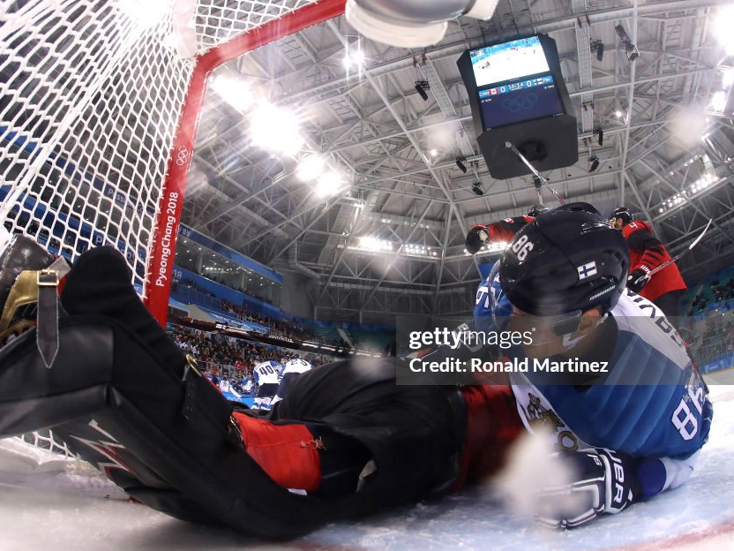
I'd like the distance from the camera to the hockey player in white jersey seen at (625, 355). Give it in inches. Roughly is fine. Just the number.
62
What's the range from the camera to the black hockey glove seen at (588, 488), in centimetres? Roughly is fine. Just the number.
130
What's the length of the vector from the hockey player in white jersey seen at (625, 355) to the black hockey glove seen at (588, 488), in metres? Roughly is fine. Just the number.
0.42
